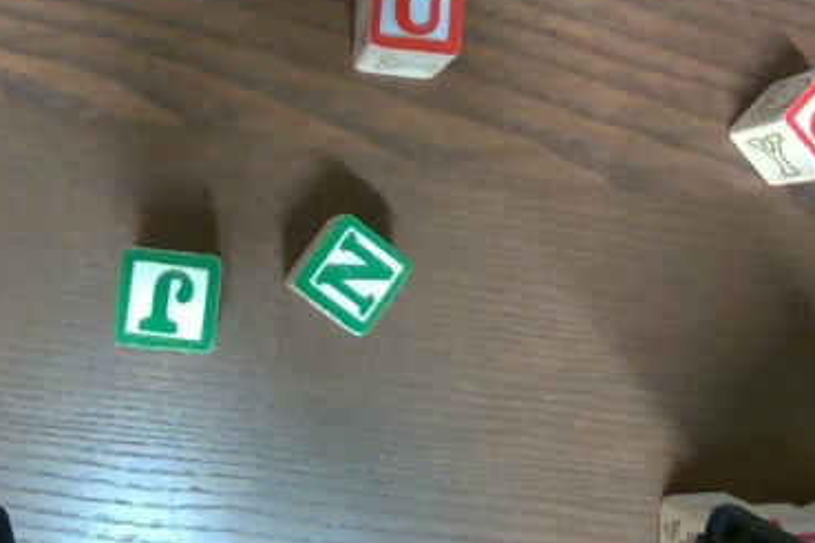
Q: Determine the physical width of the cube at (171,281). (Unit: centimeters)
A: About 2.9 centimetres.
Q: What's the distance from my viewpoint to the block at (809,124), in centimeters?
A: About 25.4 centimetres.
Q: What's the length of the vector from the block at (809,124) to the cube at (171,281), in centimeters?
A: About 22.9 centimetres.
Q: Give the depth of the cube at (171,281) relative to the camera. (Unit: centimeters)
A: About 22.0 centimetres.
